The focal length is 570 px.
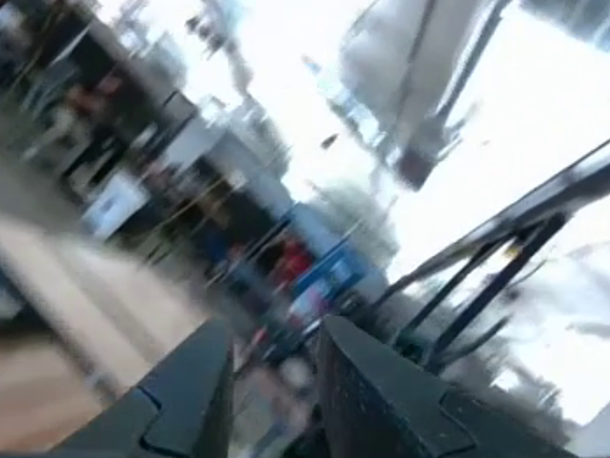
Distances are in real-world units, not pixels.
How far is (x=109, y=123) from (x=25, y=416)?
186.64 inches

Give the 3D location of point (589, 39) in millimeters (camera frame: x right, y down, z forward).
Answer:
(1131, -760, 2454)

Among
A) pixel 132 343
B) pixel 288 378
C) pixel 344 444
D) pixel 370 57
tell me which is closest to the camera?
pixel 344 444

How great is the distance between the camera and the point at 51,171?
4.936 metres

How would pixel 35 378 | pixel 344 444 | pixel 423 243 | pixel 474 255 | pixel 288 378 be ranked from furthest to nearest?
pixel 423 243, pixel 474 255, pixel 288 378, pixel 35 378, pixel 344 444

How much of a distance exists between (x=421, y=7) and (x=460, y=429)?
369.2 cm

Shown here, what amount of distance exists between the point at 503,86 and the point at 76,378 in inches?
126.00

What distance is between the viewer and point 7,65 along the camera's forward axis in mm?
4517

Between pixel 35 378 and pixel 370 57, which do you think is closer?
pixel 35 378

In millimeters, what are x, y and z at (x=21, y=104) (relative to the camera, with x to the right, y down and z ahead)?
(-2484, -1096, 4717)

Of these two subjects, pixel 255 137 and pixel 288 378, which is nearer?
pixel 288 378

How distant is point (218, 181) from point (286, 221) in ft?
2.246

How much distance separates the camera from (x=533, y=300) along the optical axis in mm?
4256

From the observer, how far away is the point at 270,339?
2.122 metres

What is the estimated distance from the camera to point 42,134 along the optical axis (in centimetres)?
484.1

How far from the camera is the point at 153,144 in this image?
4.883 metres

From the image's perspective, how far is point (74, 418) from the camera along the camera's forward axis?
0.590 m

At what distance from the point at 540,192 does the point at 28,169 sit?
13.908 feet

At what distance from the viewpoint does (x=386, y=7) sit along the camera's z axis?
3641 millimetres

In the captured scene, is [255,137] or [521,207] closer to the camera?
[521,207]

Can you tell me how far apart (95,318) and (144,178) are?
4.681 m

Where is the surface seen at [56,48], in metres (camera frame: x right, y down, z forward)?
(-2.146, -1.564, 4.696)

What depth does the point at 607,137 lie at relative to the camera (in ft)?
7.348
